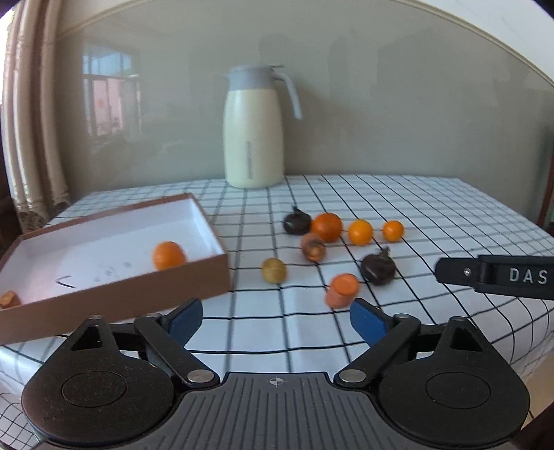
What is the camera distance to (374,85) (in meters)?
0.561

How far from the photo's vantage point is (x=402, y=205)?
471mm

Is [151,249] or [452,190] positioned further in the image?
[452,190]

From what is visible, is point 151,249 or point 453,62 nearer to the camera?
point 151,249

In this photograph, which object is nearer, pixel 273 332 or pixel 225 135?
pixel 273 332

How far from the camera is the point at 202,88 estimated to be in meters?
0.543

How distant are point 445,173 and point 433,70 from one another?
0.328 metres

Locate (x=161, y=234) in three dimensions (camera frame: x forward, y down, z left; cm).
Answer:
(36.6, -0.7, 17.5)

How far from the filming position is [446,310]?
21.7 centimetres

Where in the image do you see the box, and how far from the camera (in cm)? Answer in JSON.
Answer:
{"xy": [139, 294], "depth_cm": 21.2}

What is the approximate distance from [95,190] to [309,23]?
75.3 centimetres

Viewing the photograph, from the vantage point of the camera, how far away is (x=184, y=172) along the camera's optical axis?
635 millimetres

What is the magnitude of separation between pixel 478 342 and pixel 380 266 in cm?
19.7

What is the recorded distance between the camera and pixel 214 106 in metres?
0.568

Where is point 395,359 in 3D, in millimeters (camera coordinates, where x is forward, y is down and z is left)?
(70, 38, -37)

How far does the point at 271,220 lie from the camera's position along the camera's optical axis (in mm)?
412

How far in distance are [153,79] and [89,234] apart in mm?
437

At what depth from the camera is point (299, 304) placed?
0.242 metres
